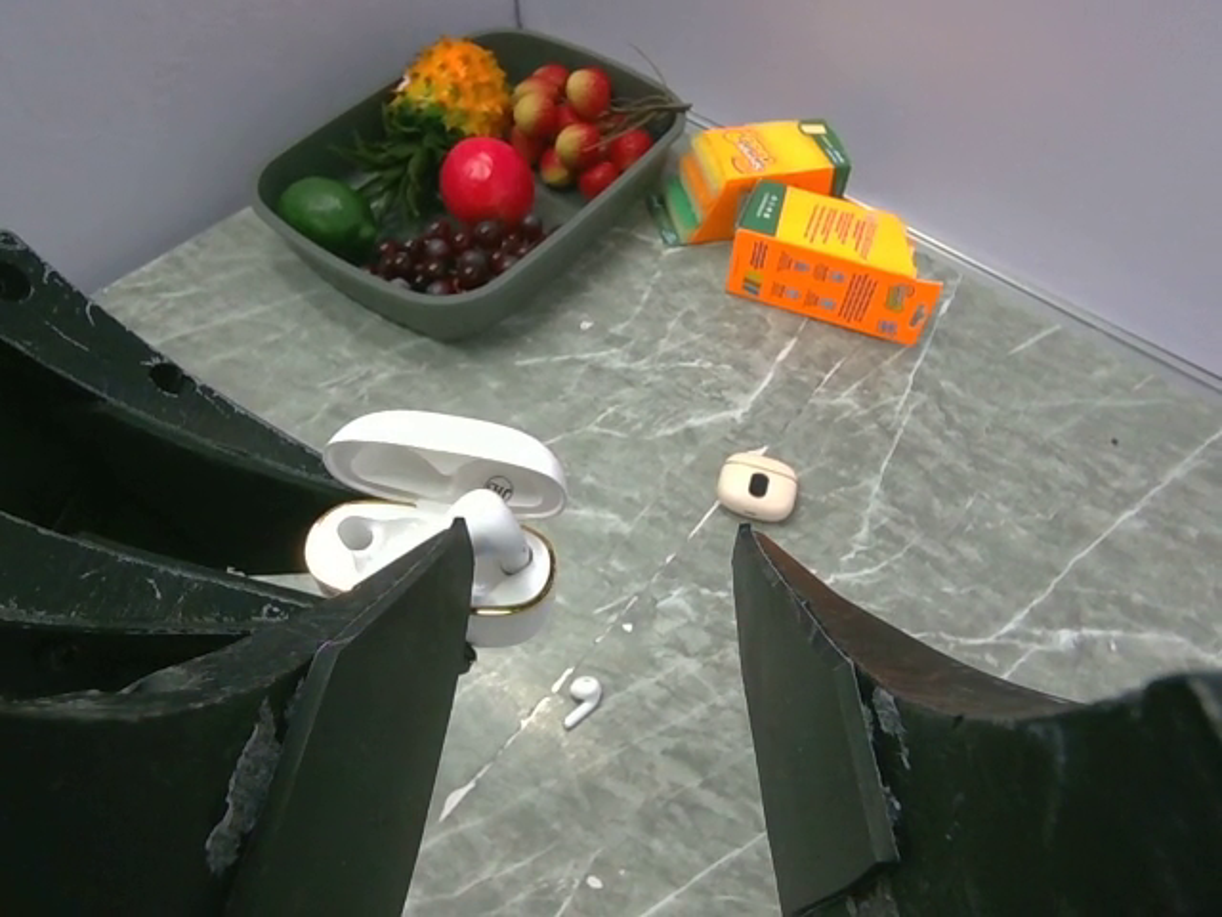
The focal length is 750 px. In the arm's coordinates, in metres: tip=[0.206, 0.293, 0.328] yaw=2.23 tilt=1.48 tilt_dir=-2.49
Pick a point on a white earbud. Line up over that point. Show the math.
White earbud: pixel (587, 692)
Spot straight below the gripper: (609, 818)
Gap right in the image: about -0.014 m
Gap up in the image: about 0.067 m
Image right, in the arm's axes = (cos(yaw), sin(yaw)) = (cos(2.23), sin(2.23)) = (-0.612, 0.790)
Image up, in the arm's axes = (-sin(yaw), cos(yaw)) = (-0.790, -0.612)
Move = gap right * image right + gap up * image up = -0.014 * (-0.612, 0.790) + 0.067 * (-0.790, -0.612) = (-0.044, -0.052) m
Target = tip + move = (0.206, 0.293) + (-0.044, -0.052) = (0.162, 0.241) m
Length of the move = sqrt((-0.044)^2 + (-0.052)^2) = 0.068 m
Lined up before the move (within 0.02 m)? 0.068 >= 0.02, so no
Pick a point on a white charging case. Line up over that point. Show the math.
White charging case: pixel (413, 459)
Spot straight below the gripper: (609, 818)
Gap right in the image: about -0.040 m
Gap up in the image: about 0.022 m
Image right, in the arm's axes = (cos(yaw), sin(yaw)) = (cos(2.23), sin(2.23)) = (-0.612, 0.790)
Image up, in the arm's axes = (-sin(yaw), cos(yaw)) = (-0.790, -0.612)
Move = gap right * image right + gap up * image up = -0.040 * (-0.612, 0.790) + 0.022 * (-0.790, -0.612) = (0.007, -0.045) m
Target = tip + move = (0.206, 0.293) + (0.007, -0.045) = (0.213, 0.248) m
Length of the move = sqrt(0.007^2 + (-0.045)^2) = 0.046 m
Lined up before the move (within 0.02 m)? 0.046 >= 0.02, so no
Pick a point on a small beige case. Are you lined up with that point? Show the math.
Small beige case: pixel (757, 486)
Spot straight below the gripper: (609, 818)
Gap right in the image: about 0.097 m
Gap up in the image: about 0.202 m
Image right, in the arm's axes = (cos(yaw), sin(yaw)) = (cos(2.23), sin(2.23)) = (-0.612, 0.790)
Image up, in the arm's axes = (-sin(yaw), cos(yaw)) = (-0.790, -0.612)
Move = gap right * image right + gap up * image up = 0.097 * (-0.612, 0.790) + 0.202 * (-0.790, -0.612) = (-0.219, -0.047) m
Target = tip + move = (0.206, 0.293) + (-0.219, -0.047) = (-0.013, 0.246) m
Length of the move = sqrt((-0.219)^2 + (-0.047)^2) = 0.224 m
Lined up (within 0.02 m)? 0.224 >= 0.02, so no
